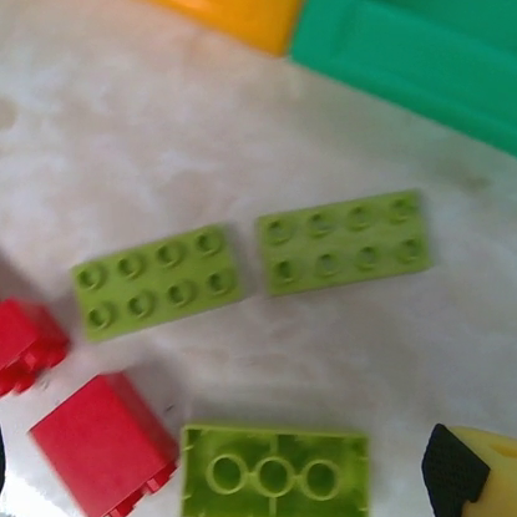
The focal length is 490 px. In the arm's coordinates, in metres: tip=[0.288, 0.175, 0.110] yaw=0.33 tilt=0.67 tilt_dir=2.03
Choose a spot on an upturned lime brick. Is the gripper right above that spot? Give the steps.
Upturned lime brick: at (274, 476)
Where the gripper would land: (236, 411)
Gap right in the picture ≈ 0.014 m
Gap up in the picture ≈ -0.021 m
Picture right, in the arm's axes = (cos(yaw), sin(yaw)) = (cos(0.33), sin(0.33)) = (0.946, 0.324)
Picture up, in the arm's axes = (-sin(yaw), cos(yaw)) = (-0.324, 0.946)
Move = gap right × picture right + gap up × picture up = 0.014 × (0.946, 0.324) + (-0.021) × (-0.324, 0.946) = (0.020, -0.015) m
Goal = tip + move = (0.288, 0.175) + (0.020, -0.015) = (0.308, 0.160) m
Length of the move = √(0.020² + (-0.015)²) = 0.025 m
Lined up (within 0.02 m)? 0.025 ≥ 0.02, so no
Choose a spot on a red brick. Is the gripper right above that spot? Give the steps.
Red brick: at (106, 442)
Where the gripper would land: (236, 411)
Gap right in the picture ≈ -0.042 m
Gap up in the picture ≈ -0.008 m
Picture right, in the arm's axes = (cos(yaw), sin(yaw)) = (cos(0.33), sin(0.33)) = (0.946, 0.324)
Picture up, in the arm's axes = (-sin(yaw), cos(yaw)) = (-0.324, 0.946)
Move = gap right × picture right + gap up × picture up = -0.042 × (0.946, 0.324) + (-0.008) × (-0.324, 0.946) = (-0.037, -0.021) m
Goal = tip + move = (0.288, 0.175) + (-0.037, -0.021) = (0.251, 0.154) m
Length of the move = √((-0.037)² + (-0.021)²) = 0.043 m
Lined up (within 0.02 m)? 0.043 ≥ 0.02, so no
